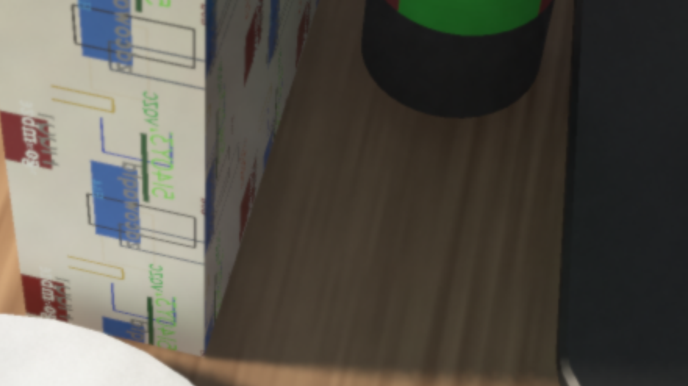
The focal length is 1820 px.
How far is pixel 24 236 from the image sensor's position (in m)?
0.50

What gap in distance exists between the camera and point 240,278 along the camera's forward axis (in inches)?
21.62

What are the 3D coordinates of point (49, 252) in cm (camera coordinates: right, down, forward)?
(-8.3, 1.7, 50.6)

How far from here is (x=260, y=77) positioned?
52.3cm

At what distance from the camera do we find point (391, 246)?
560 mm

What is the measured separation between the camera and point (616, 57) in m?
0.60

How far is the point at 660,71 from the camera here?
1.961ft

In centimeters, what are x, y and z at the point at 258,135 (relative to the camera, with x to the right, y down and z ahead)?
(-2.6, -1.7, 54.5)

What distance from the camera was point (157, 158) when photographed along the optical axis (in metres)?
0.46

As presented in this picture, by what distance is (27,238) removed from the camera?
0.50 meters

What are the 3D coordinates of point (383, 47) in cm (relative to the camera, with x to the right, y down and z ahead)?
(1.3, -4.7, 58.4)

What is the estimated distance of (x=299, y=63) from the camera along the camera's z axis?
1.981 feet
